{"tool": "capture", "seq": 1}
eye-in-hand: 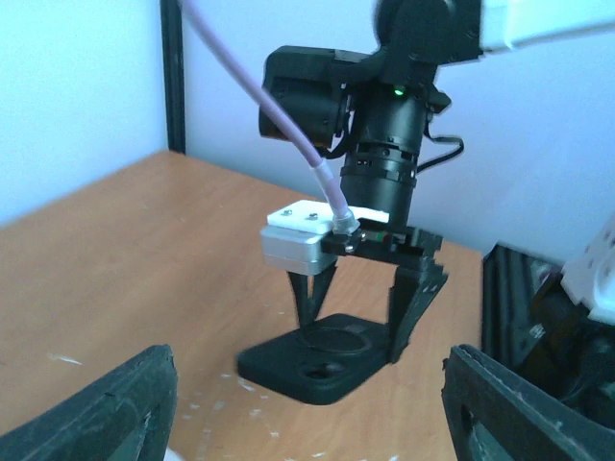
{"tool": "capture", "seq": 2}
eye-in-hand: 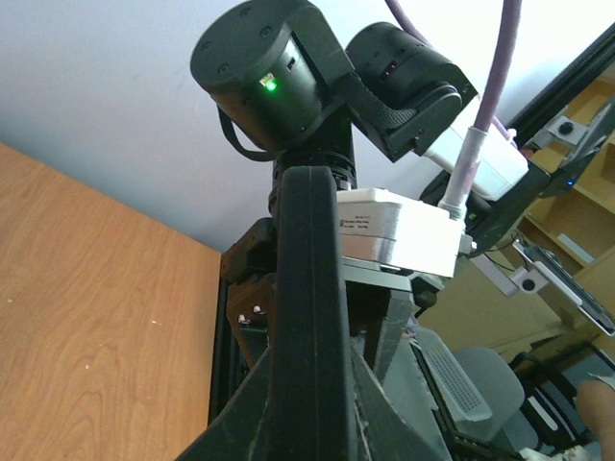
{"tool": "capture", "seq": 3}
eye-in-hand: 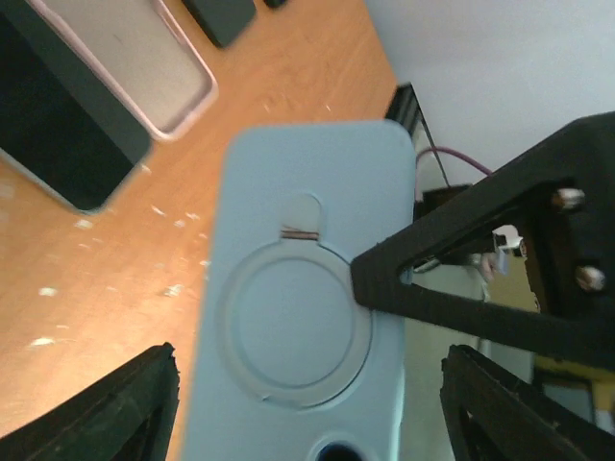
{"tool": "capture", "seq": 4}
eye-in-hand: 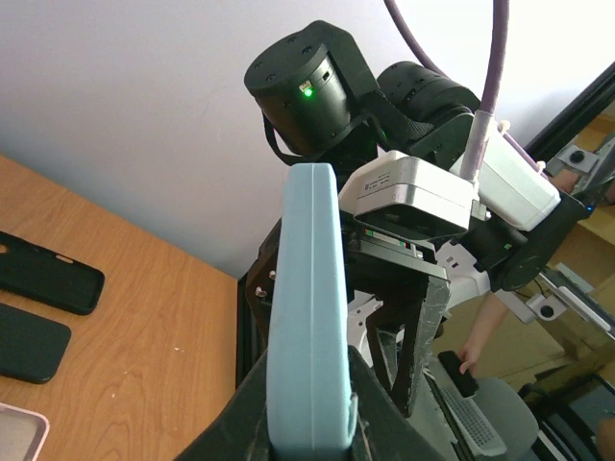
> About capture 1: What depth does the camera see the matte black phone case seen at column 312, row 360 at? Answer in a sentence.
Along the camera's viewing axis, the matte black phone case seen at column 312, row 360 is 244 mm out.
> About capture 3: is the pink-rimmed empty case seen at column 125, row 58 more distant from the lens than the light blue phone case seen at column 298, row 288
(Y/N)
Y
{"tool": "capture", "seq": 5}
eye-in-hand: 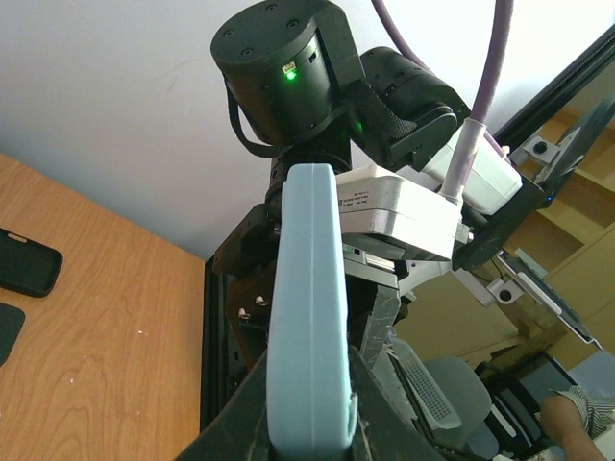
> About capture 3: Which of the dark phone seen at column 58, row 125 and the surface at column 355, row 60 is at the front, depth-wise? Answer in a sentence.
Of the surface at column 355, row 60 and the dark phone seen at column 58, row 125, the one nearer the lens is the dark phone seen at column 58, row 125.
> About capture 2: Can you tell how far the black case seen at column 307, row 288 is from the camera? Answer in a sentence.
The black case seen at column 307, row 288 lies at roughly 71 mm from the camera.
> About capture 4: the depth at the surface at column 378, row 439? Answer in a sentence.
The surface at column 378, row 439 appears at a camera distance of 60 mm.
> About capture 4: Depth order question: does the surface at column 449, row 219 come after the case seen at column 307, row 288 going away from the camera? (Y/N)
Y
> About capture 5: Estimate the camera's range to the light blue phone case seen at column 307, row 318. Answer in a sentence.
The range from the camera to the light blue phone case seen at column 307, row 318 is 69 mm.
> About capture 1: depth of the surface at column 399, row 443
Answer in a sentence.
The estimated depth of the surface at column 399, row 443 from the camera is 374 mm.
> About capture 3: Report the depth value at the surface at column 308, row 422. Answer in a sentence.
The distance from the camera to the surface at column 308, row 422 is 119 mm.
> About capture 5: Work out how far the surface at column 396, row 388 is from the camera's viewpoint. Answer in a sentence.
The camera sees the surface at column 396, row 388 at a depth of 892 mm.
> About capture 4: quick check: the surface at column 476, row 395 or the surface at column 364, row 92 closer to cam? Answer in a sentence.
Of the surface at column 476, row 395 and the surface at column 364, row 92, the camera is closer to the surface at column 364, row 92.
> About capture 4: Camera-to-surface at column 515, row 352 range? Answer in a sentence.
Seen from the camera, the surface at column 515, row 352 lies at a depth of 3179 mm.
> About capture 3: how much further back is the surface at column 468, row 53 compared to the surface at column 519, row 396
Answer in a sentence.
The front-to-back separation from the surface at column 519, row 396 back to the surface at column 468, row 53 is 525 mm.
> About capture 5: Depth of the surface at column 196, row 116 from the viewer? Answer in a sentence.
The camera is separated from the surface at column 196, row 116 by 619 mm.
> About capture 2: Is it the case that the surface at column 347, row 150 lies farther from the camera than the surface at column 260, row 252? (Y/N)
Y
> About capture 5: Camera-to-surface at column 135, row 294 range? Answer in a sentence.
From the look of it, the surface at column 135, row 294 is 528 mm from the camera.
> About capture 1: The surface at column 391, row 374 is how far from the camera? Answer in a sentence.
The surface at column 391, row 374 appears at a camera distance of 440 mm.
